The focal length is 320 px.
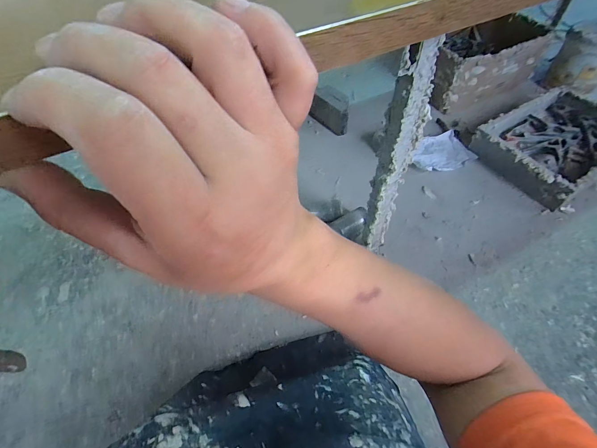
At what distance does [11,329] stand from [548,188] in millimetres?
1847

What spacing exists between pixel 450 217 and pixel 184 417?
1054 millimetres

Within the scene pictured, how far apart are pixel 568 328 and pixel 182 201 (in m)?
1.21

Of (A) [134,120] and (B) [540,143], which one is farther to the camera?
(B) [540,143]

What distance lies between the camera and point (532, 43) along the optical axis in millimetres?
1492

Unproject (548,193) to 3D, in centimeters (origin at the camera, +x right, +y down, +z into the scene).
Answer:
(91.3, -11.2, 115.1)

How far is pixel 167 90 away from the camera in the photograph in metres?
0.10

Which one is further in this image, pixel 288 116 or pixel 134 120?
pixel 288 116

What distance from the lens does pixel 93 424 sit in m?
0.82

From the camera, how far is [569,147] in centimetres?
131.8

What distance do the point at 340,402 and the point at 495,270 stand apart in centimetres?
74.4

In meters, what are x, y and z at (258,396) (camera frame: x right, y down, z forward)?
(-0.086, 0.367, 0.671)

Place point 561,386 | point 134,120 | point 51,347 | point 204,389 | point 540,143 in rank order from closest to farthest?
1. point 134,120
2. point 204,389
3. point 561,386
4. point 51,347
5. point 540,143

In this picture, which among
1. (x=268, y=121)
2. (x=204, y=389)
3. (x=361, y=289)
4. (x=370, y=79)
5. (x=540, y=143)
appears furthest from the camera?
(x=370, y=79)

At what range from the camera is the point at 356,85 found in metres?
1.68

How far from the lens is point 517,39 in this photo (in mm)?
1577

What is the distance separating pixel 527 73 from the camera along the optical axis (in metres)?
1.66

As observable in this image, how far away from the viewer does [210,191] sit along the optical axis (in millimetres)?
104

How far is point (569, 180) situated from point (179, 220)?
1.46 metres

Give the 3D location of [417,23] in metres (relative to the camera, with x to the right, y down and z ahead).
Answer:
(0.060, -0.102, 0.161)

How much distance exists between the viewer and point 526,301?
1002mm

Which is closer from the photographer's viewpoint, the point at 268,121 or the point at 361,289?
the point at 268,121

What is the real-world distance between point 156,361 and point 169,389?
9.1 cm
